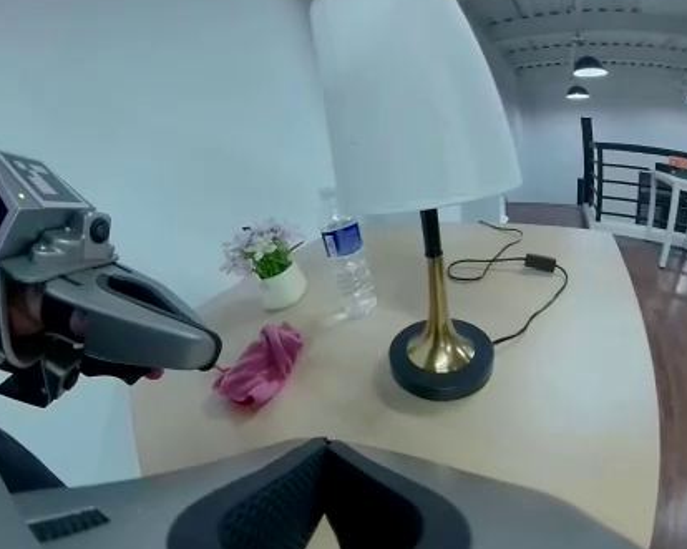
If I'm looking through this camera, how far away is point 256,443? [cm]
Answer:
It's about 24.4 centimeters away.
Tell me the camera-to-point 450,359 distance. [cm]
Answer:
Roughly 26.1 centimeters.
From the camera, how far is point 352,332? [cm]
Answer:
Its depth is about 40.8 centimeters.
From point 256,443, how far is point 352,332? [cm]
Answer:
Approximately 22.8 centimeters.
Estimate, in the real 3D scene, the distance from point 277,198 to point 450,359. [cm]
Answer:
roughly 86.6 centimeters
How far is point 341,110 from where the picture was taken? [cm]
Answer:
Close to 16.3 centimeters.
